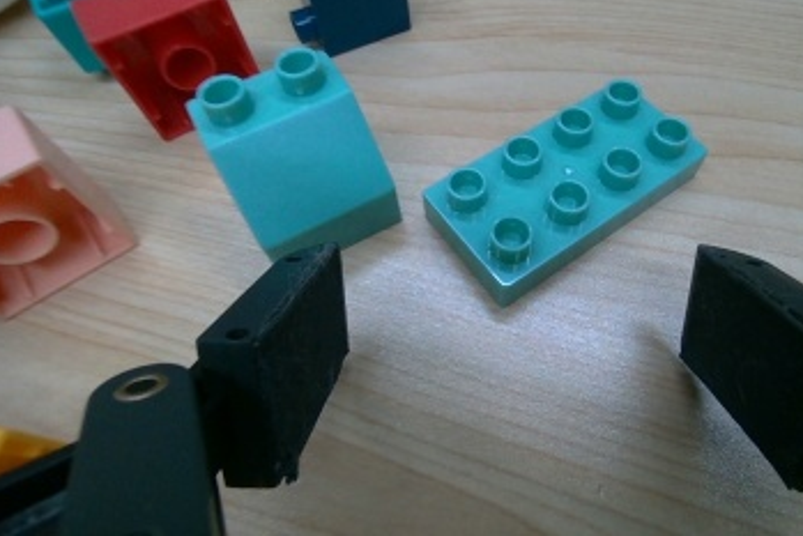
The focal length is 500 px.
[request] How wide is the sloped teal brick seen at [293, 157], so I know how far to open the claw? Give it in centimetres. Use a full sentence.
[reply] Edge to edge, the sloped teal brick seen at [293, 157] spans 3.0 cm.
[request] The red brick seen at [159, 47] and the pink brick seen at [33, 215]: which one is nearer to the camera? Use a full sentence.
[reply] In the comparison between the red brick seen at [159, 47] and the pink brick seen at [33, 215], the closer to the camera is the pink brick.
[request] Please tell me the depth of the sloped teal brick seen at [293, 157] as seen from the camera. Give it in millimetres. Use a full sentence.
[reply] The distance between the lens and the sloped teal brick seen at [293, 157] is 102 mm.
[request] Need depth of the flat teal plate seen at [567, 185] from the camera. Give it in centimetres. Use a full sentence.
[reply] In this image, the depth of the flat teal plate seen at [567, 185] is roughly 11.0 cm.
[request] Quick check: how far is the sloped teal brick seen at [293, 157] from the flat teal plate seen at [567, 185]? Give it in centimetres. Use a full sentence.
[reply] The flat teal plate seen at [567, 185] lies at a distance from the sloped teal brick seen at [293, 157] of about 5.8 cm.
